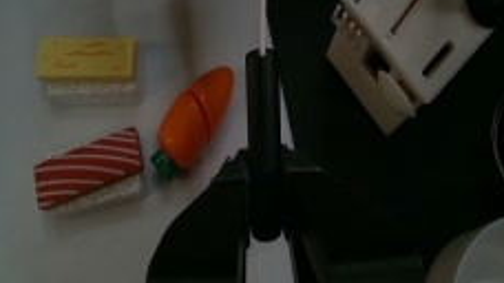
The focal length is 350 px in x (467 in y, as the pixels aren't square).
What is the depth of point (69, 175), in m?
0.263
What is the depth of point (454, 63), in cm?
18.8
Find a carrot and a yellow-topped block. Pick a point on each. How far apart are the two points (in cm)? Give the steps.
Carrot: at (193, 116), depth ≈ 27.1 cm
Yellow-topped block: at (87, 63), depth ≈ 28.4 cm
Difference across the image ≈ 9.6 cm
Depth difference = 28.4 - 27.1 = 1.3 cm
Straight-line distance = sqrt(difference across the image^2 + depth difference^2) = sqrt(9.6^2 + 1.3^2) = 9.7 cm
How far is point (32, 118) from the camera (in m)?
0.304
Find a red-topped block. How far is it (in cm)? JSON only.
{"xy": [87, 169], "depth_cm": 26.4}
